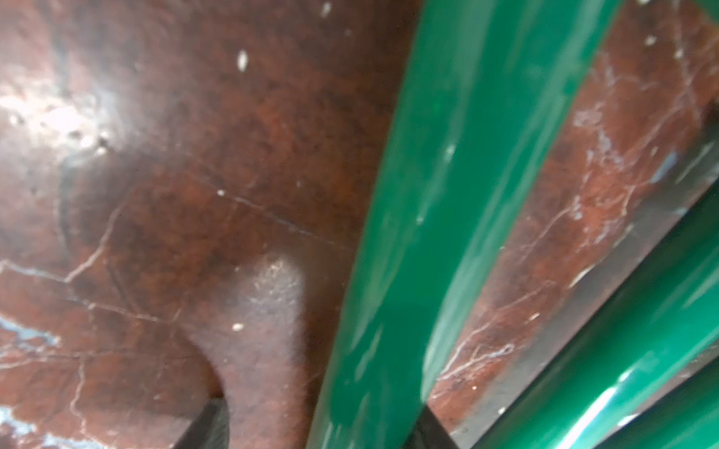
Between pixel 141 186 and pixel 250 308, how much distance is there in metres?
0.036

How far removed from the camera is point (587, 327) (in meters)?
0.116

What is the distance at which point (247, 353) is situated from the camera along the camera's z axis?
0.087m

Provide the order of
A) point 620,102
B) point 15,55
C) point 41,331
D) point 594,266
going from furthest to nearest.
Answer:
point 594,266
point 620,102
point 41,331
point 15,55

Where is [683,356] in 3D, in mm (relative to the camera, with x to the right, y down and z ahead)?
(86, 33, 107)

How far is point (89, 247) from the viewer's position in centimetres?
5.9

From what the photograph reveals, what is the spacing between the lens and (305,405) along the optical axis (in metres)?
0.107

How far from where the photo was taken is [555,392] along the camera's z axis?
118 mm

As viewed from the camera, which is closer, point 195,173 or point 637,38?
point 195,173

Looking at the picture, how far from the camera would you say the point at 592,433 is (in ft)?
0.396

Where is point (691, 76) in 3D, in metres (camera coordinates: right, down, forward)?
(0.077, -0.033, 0.093)

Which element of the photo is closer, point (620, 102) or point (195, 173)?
point (195, 173)

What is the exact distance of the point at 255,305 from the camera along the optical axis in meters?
0.080

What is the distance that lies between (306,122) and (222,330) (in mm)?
50

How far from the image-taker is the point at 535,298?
0.120 m

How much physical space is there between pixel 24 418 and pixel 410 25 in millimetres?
114

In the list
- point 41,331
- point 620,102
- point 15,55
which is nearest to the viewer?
point 15,55

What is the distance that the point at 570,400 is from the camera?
11.6cm

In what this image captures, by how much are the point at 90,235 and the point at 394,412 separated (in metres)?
0.067

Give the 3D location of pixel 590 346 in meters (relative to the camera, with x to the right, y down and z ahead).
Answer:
(0.067, 0.033, 0.113)

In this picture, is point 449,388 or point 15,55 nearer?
point 15,55

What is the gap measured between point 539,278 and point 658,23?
0.212ft

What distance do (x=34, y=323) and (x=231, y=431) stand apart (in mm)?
61
